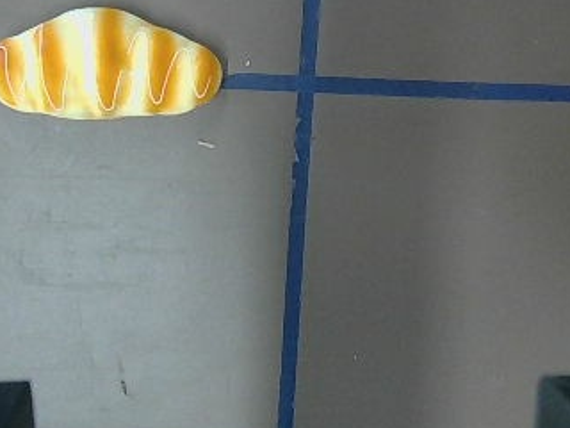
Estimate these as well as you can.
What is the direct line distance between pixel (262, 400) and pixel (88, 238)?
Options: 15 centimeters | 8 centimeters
15 centimeters

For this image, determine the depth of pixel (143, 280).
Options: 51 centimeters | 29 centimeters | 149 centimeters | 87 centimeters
51 centimeters

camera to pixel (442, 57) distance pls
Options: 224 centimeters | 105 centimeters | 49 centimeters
49 centimeters

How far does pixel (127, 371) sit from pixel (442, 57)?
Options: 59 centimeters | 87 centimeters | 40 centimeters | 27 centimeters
27 centimeters

